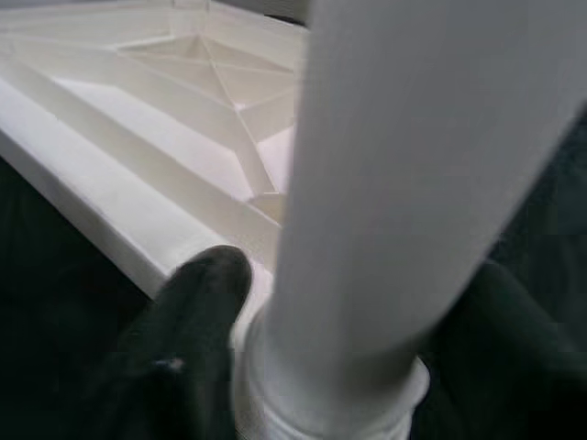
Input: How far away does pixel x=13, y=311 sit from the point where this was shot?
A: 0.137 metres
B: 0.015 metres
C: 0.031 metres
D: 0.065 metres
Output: A: 0.137 metres
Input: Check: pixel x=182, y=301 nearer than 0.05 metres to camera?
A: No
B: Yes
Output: A: No
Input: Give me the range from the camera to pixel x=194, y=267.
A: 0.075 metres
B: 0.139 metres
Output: A: 0.075 metres
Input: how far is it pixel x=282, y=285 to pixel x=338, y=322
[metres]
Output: 0.013 metres
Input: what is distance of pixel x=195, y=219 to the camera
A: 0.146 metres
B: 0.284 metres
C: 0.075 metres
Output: A: 0.146 metres
